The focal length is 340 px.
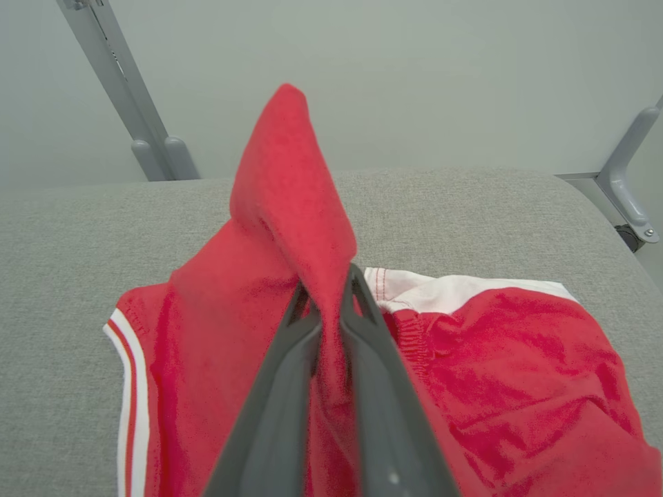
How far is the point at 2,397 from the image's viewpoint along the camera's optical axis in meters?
0.216

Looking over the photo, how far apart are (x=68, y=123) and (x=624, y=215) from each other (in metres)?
1.180

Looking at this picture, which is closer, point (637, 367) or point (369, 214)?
point (637, 367)

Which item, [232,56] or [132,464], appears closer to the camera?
[132,464]

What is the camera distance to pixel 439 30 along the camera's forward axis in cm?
54.1

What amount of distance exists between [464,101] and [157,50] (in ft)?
1.783

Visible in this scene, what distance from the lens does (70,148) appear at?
658 mm

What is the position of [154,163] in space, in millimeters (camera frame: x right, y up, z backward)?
(-371, 179, -693)

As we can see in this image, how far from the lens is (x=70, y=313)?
257mm

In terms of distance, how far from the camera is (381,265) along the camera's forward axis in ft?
0.932

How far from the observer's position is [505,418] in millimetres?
163

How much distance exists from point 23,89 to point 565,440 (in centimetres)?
85.5

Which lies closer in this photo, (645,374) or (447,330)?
(447,330)

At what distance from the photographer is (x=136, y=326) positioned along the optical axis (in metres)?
0.211

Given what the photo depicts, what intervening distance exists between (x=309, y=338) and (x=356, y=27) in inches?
23.07

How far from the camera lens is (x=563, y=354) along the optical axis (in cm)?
20.5

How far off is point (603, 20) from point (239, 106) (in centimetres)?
62.2

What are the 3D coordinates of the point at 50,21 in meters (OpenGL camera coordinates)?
(-0.439, 0.355, -0.489)

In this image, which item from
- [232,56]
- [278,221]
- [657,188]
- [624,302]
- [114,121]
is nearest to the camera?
[278,221]

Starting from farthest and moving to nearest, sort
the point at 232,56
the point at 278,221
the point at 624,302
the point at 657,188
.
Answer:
the point at 657,188 > the point at 232,56 > the point at 624,302 > the point at 278,221

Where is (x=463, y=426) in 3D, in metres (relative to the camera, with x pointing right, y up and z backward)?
(0.063, -0.086, -0.165)

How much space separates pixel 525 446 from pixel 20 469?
282 mm

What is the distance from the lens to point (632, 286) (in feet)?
0.928
